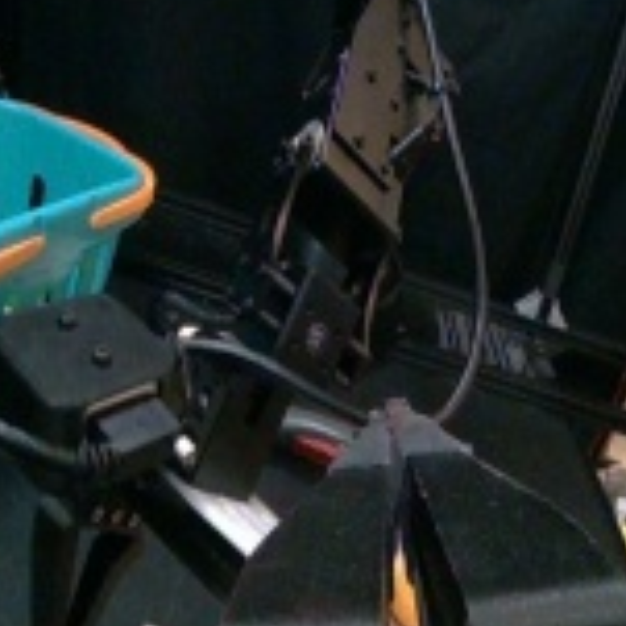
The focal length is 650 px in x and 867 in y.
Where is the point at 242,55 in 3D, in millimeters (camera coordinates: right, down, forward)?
(-87, -244, 841)

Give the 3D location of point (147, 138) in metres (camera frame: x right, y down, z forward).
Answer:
(-0.217, -0.173, 0.893)

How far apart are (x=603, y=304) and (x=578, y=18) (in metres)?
0.276

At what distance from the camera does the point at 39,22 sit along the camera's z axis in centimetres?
87.4

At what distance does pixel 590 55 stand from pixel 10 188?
648 millimetres

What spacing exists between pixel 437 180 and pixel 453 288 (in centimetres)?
11.3

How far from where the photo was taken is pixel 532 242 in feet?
2.697

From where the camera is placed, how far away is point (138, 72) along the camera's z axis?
0.869m

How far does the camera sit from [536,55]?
0.757m

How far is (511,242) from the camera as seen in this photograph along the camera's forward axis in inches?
32.55

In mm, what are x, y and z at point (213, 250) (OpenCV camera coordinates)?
(-122, -58, 829)

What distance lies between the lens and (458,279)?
33.66 inches

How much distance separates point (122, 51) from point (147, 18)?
1.89 inches

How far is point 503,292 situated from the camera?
84.8 cm

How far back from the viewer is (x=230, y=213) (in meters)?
0.895

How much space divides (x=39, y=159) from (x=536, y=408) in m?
0.563

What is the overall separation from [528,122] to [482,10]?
115mm

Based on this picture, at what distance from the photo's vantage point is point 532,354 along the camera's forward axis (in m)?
0.786
